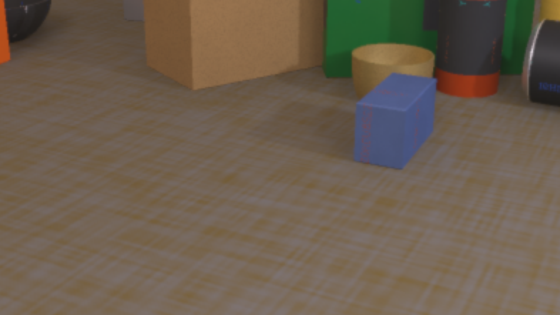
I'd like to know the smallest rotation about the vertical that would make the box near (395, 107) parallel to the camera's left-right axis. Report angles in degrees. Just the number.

65

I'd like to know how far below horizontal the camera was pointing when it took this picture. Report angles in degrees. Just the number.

23

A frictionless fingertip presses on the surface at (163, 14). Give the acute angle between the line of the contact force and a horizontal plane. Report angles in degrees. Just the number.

0

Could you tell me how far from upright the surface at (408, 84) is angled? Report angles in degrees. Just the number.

90

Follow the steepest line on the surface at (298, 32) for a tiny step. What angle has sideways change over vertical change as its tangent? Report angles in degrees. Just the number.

0

